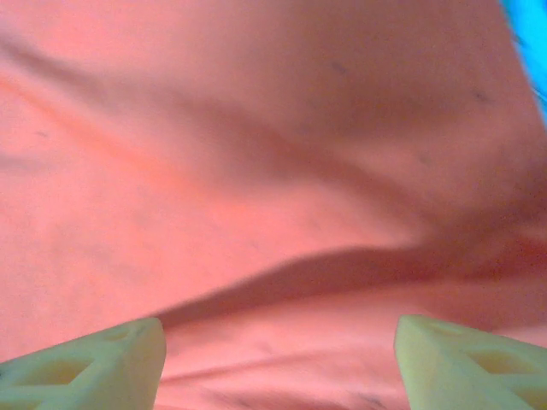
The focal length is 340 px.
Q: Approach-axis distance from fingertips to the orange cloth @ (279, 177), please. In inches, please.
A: Around 2.7 inches.
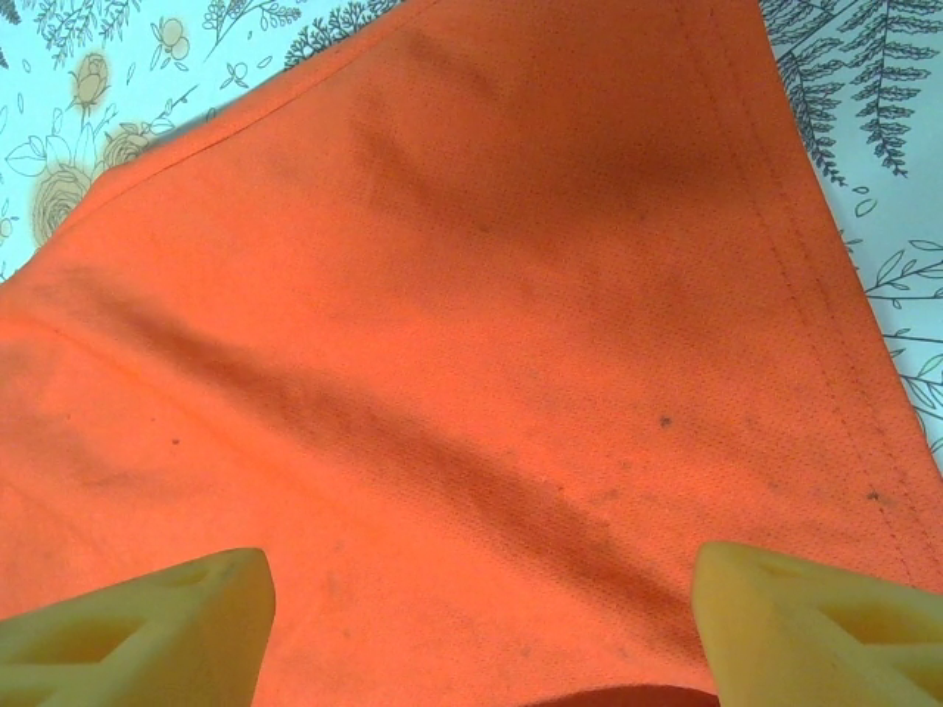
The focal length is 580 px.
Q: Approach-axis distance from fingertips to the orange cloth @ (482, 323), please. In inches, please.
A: Around 3.7 inches.
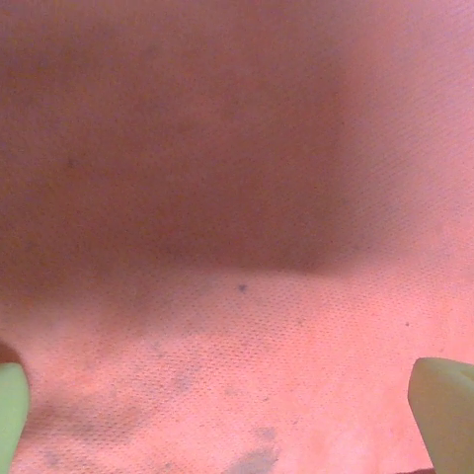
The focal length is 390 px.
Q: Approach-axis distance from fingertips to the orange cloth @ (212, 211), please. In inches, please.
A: Around 1.2 inches.
